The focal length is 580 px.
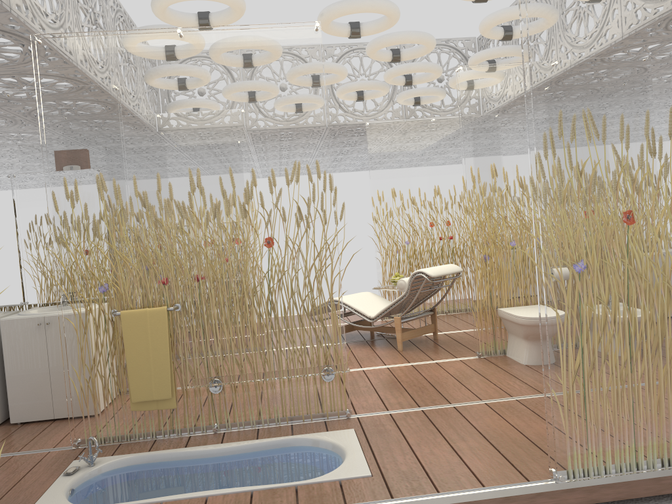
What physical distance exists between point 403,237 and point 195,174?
14.3 ft

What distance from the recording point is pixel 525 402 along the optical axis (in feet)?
12.8

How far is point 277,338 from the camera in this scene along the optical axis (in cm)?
380

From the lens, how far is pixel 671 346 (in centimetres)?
273

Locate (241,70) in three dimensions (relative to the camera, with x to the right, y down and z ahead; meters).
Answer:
(-0.61, -1.16, 3.72)

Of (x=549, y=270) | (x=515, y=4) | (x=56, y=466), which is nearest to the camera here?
(x=549, y=270)

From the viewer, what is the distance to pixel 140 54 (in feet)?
12.0

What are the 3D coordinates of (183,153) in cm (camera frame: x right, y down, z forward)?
(-97, -62, 370)

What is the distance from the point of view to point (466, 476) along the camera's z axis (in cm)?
286

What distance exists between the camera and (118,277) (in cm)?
369

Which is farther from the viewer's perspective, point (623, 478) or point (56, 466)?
point (56, 466)

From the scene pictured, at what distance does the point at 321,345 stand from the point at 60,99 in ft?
7.42

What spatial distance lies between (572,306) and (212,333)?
2187mm

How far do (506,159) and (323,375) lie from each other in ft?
8.78

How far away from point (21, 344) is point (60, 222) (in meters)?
1.25

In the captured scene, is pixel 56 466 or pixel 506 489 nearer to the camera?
pixel 506 489

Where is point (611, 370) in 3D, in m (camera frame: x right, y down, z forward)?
(1.28, 0.55, 2.71)

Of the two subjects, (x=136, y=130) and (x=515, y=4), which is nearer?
(x=136, y=130)

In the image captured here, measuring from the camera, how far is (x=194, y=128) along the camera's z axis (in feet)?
12.1

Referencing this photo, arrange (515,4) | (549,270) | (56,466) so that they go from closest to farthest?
(549,270)
(56,466)
(515,4)

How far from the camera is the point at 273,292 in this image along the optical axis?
3.79 meters

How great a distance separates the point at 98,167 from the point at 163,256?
682 millimetres

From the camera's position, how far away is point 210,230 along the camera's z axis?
3732 millimetres
